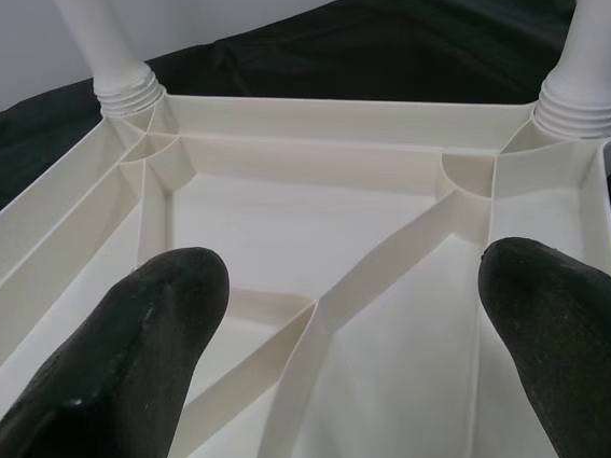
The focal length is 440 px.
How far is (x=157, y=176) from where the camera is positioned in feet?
0.983

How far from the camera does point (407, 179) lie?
10.40 inches

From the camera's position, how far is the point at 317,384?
0.186 m

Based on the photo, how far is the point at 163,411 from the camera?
73 mm

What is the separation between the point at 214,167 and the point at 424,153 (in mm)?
144

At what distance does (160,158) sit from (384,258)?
0.175m

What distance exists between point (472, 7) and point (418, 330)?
15.57 inches

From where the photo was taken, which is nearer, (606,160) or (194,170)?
(606,160)

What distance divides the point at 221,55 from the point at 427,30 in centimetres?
21.6

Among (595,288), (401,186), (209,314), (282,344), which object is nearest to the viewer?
(595,288)

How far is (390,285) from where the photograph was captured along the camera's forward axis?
0.710 ft

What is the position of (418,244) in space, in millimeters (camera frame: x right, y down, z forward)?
(59, 8, 228)

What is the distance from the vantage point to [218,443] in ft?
0.573

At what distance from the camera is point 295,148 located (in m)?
0.288

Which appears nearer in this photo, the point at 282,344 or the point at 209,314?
the point at 209,314

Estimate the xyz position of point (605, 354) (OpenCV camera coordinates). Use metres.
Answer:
(0.043, 0.018, 0.061)

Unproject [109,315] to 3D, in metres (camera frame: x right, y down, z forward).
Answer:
(-0.030, 0.013, 0.067)

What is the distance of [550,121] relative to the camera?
0.791 feet

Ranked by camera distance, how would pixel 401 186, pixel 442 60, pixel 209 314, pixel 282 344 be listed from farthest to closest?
pixel 442 60 → pixel 401 186 → pixel 282 344 → pixel 209 314

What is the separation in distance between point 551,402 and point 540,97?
0.218 meters

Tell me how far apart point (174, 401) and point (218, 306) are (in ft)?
0.081

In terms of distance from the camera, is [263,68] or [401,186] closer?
[401,186]

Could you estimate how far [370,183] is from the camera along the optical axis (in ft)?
0.897
